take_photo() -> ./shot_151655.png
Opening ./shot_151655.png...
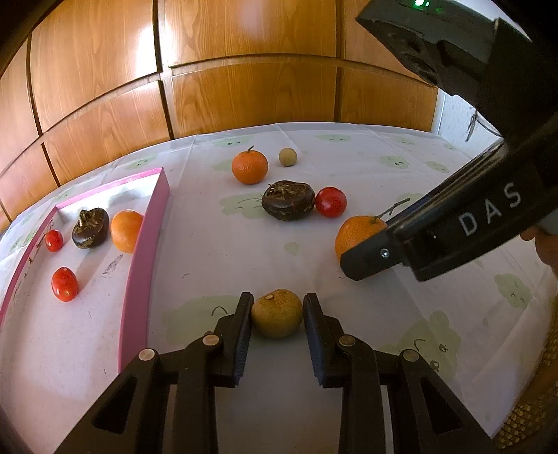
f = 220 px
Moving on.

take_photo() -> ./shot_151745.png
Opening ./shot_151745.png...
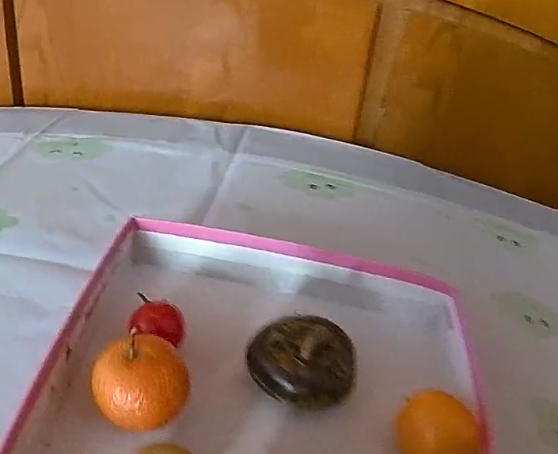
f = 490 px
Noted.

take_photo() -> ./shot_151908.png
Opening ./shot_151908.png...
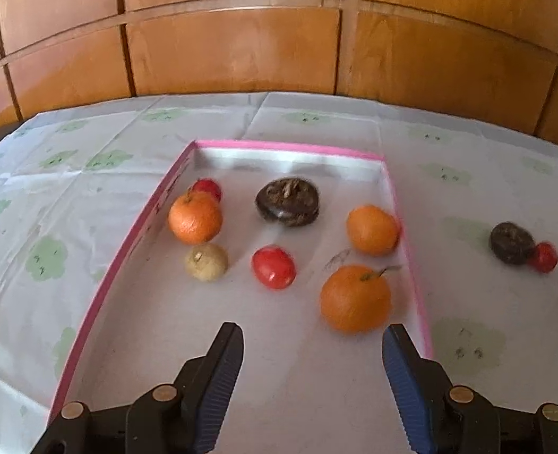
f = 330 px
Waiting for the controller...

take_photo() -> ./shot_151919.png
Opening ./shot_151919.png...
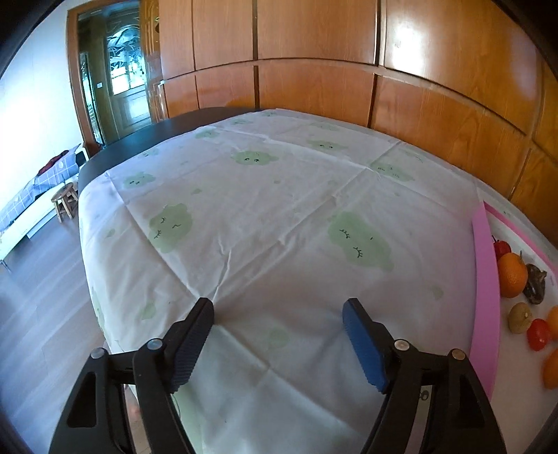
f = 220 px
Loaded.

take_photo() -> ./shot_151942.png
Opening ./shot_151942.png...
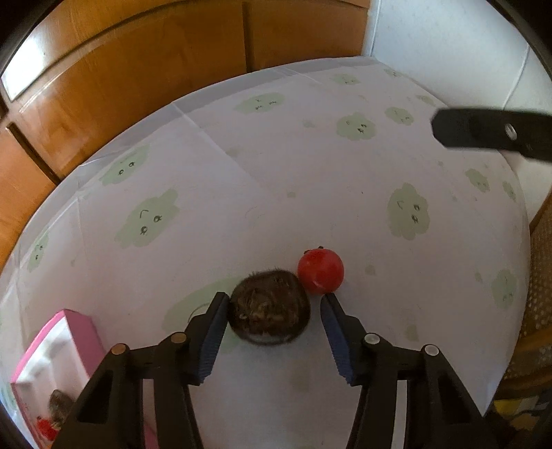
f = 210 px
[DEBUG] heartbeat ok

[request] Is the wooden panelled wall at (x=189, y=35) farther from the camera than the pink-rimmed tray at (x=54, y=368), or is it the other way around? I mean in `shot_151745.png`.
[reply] The wooden panelled wall.
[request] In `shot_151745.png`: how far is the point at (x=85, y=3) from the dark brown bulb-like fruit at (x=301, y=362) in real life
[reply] That's roughly 421 millimetres.
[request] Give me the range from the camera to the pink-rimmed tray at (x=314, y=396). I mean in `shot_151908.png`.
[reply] The camera is 157 millimetres from the pink-rimmed tray at (x=314, y=396).
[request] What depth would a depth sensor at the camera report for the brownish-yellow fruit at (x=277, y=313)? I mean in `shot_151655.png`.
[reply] 98 millimetres, roughly.
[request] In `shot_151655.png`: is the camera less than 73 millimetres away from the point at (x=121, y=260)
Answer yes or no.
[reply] No.
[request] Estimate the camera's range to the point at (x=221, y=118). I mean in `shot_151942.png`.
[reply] Somewhere near 211 millimetres.
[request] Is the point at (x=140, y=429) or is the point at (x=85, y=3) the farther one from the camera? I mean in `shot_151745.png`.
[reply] The point at (x=85, y=3) sits farther back.
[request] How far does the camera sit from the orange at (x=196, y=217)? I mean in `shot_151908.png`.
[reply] I'd estimate 220 millimetres.
